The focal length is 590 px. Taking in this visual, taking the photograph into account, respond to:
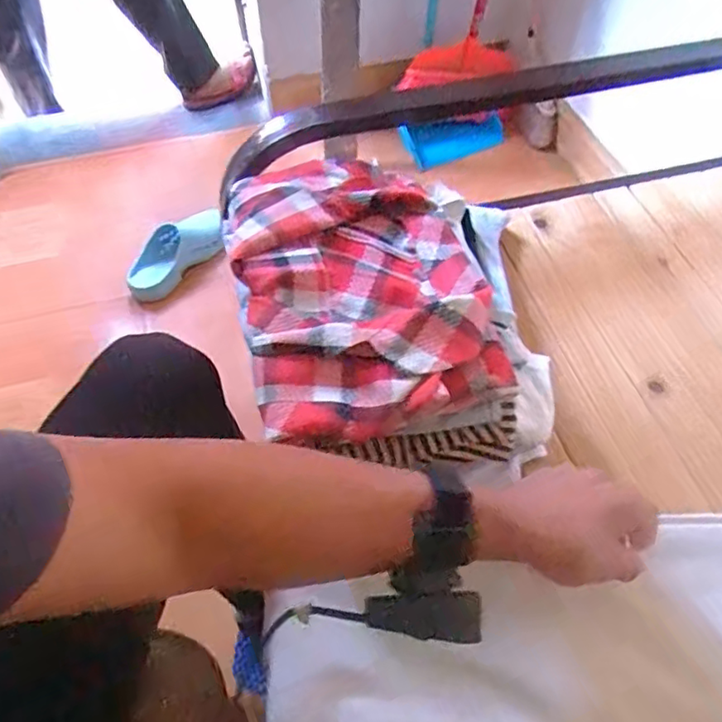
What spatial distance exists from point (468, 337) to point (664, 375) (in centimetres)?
27.5

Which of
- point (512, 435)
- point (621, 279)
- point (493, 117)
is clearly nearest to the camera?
point (512, 435)

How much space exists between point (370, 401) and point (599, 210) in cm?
47.8

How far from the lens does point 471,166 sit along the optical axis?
1.426 meters

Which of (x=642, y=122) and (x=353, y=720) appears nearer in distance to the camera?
(x=353, y=720)

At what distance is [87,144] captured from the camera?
1418mm

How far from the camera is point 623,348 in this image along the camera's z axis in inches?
24.48

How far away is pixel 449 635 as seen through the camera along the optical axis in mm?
349

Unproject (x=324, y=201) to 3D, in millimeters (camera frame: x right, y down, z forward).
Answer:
(-35, -150, 554)

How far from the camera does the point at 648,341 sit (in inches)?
24.77

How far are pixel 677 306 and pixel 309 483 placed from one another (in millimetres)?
537

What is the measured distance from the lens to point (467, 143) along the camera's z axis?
1.347m

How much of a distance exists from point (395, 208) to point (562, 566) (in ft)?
1.158

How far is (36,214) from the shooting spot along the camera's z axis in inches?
51.48

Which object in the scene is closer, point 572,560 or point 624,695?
point 572,560

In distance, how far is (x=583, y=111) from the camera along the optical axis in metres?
1.375

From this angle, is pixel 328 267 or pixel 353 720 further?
pixel 328 267

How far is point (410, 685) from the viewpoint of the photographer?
0.434 metres

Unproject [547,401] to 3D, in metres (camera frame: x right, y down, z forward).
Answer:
(0.159, 0.034, 0.500)

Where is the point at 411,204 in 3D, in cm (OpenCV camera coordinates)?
(4.9, -15.0, 56.6)

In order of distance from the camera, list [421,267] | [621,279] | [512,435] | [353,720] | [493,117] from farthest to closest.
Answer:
[493,117], [621,279], [421,267], [512,435], [353,720]

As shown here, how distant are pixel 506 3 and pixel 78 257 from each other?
3.858 feet

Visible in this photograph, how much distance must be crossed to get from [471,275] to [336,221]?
14.4 centimetres
